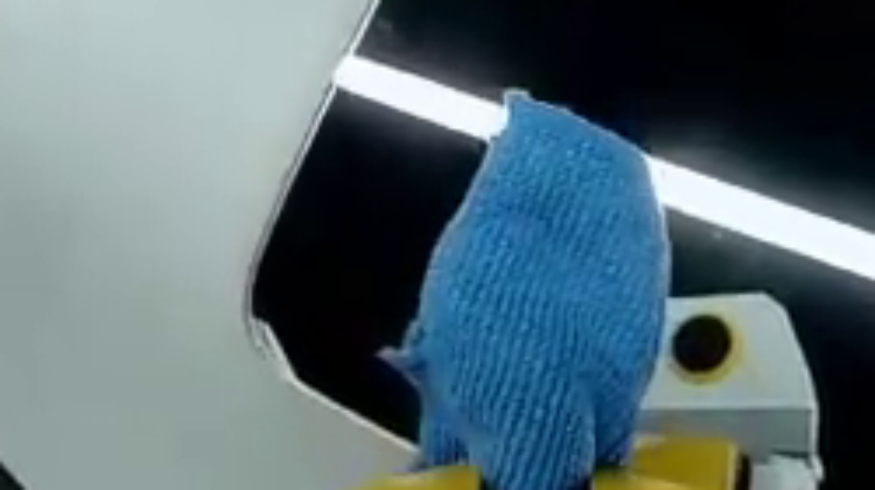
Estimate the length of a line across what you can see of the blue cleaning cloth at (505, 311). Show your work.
Actual size ~ 3.8 cm
Endpoints: (426, 281), (651, 367)
Size in the image = sqrt((651 - 426)**2 + (367 - 281)**2) = 241 px
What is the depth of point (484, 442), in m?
0.101
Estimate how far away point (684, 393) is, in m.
0.120
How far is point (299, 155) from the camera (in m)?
0.163
